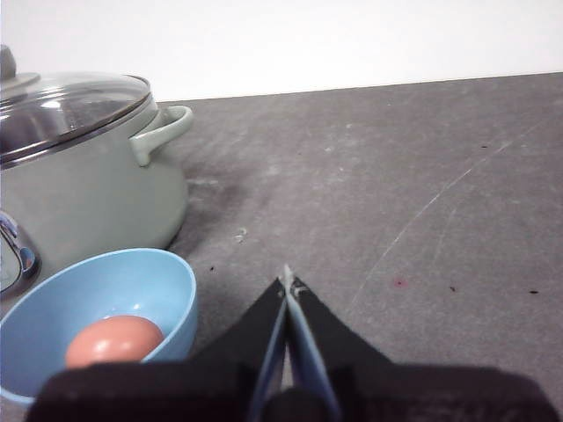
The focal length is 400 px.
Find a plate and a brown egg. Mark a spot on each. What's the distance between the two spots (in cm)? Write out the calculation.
Plate: pixel (52, 321), depth ≈ 27.0 cm
Brown egg: pixel (115, 340), depth ≈ 24.5 cm
Offset in the image plane ≈ 5.4 cm
Depth offset = 27.0 - 24.5 = 2.5 cm
Total distance = sqrt(offset in the image plane^2 + depth offset^2) = sqrt(5.4^2 + 2.5^2) = 6.0 cm
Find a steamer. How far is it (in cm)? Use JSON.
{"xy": [88, 193], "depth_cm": 28.3}
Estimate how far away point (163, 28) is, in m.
0.774
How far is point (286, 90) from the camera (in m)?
0.787
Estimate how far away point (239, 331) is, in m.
0.092
